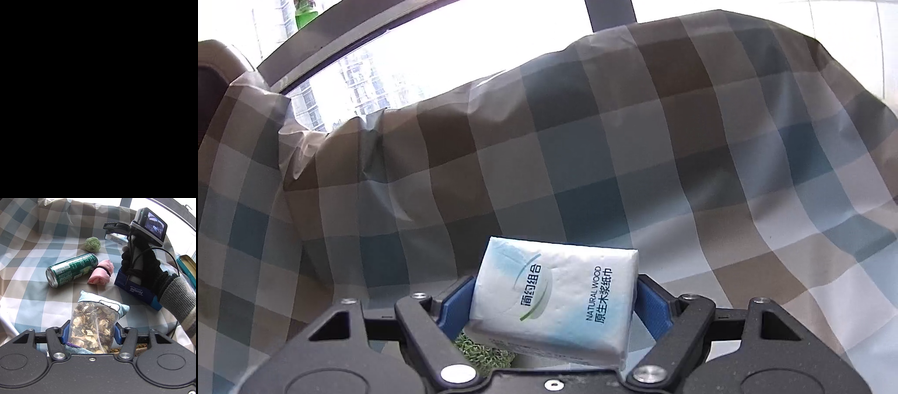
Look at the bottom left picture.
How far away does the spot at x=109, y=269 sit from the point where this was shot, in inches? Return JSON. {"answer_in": 11.8}
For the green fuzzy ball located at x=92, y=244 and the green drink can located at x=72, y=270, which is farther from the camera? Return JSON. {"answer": "green fuzzy ball"}
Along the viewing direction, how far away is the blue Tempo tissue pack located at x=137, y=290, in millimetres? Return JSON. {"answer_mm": 294}
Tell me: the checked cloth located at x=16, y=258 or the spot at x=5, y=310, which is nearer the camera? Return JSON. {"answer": "spot at x=5, y=310"}
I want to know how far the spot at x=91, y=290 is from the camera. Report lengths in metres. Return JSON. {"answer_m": 0.287}
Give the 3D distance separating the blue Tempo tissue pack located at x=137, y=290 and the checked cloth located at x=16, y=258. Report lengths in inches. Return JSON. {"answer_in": 16.8}
